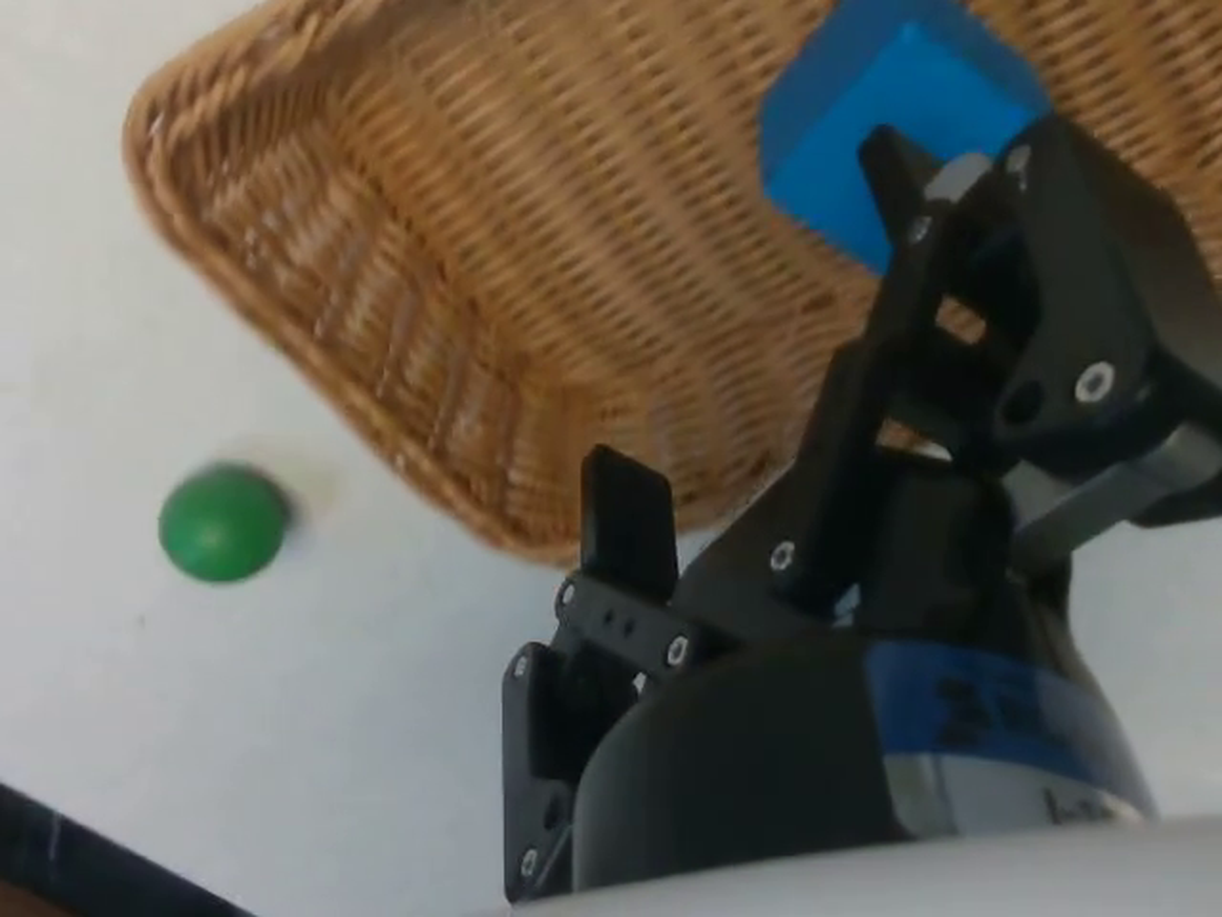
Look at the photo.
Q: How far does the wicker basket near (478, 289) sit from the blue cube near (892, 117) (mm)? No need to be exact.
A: Approx. 151 millimetres
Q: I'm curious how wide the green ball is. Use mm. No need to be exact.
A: Approx. 44 millimetres
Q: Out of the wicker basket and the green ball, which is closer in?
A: The wicker basket
